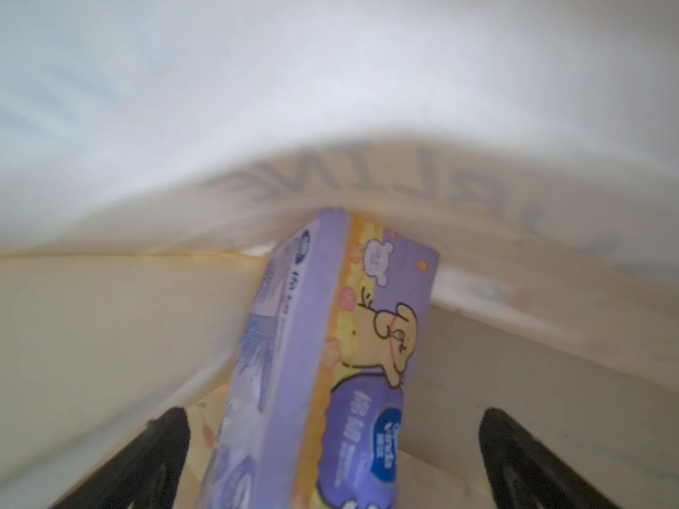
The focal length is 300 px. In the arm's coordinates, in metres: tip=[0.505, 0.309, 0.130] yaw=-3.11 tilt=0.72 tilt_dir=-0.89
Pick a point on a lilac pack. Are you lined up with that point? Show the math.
Lilac pack: pixel (331, 352)
Where the gripper would land, going straight down: (333, 421)
Gap right in the picture ≈ -0.001 m
Gap up in the picture ≈ 0.020 m
Picture right, in the arm's axes = (cos(yaw), sin(yaw)) = (cos(-3.11), sin(-3.11)) = (-1.000, -0.032)
Picture up, in the arm's axes = (-sin(yaw), cos(yaw)) = (0.032, -1.000)
Move = gap right × picture right + gap up × picture up = -0.001 × (-1.000, -0.032) + 0.020 × (0.032, -1.000) = (0.002, -0.020) m
Target = tip + move = (0.505, 0.309) + (0.002, -0.020) = (0.507, 0.289) m
Distance to move = √(0.002² + (-0.020)²) = 0.02010 m
Lined up (within 0.02 m)? 0.02010 ≥ 0.02, so no
